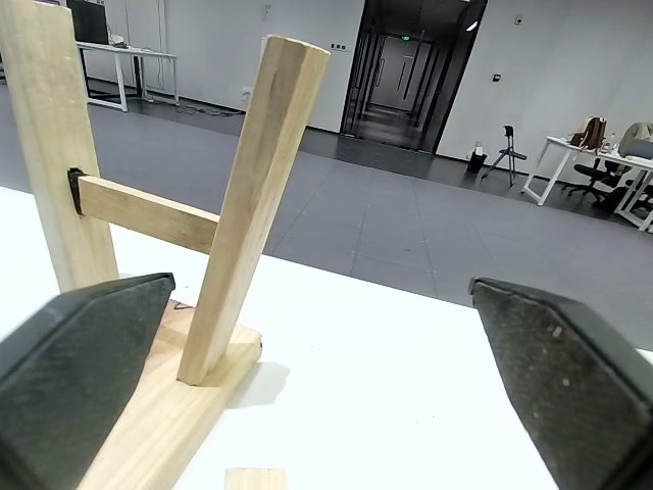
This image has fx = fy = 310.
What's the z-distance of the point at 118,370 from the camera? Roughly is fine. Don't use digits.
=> Eighty-four millimetres.
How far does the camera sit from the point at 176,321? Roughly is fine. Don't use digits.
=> Two hundred sixty-six millimetres.
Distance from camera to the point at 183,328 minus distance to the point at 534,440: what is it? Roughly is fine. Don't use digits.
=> One hundred eighty-eight millimetres.
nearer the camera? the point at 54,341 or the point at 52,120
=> The point at 54,341.
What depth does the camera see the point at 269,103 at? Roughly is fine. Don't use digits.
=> One hundred forty-three millimetres.
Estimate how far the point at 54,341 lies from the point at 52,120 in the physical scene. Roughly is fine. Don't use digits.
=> One hundred ninety-two millimetres.
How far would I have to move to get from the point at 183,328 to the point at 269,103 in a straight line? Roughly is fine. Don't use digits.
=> One hundred ninety-eight millimetres.
